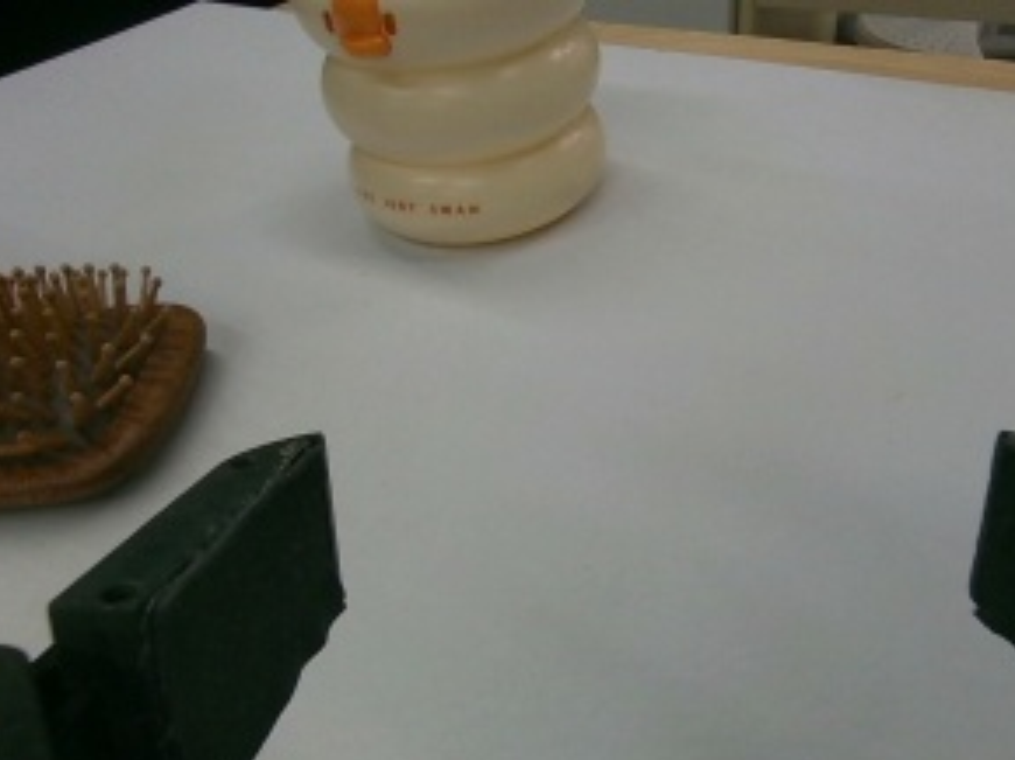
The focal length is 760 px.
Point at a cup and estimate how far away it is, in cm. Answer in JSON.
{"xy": [463, 120], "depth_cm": 25.1}
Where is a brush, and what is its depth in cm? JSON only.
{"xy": [8, 397], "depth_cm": 20.4}
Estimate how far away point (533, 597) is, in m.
0.177
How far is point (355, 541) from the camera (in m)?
0.193
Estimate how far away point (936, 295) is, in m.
0.242
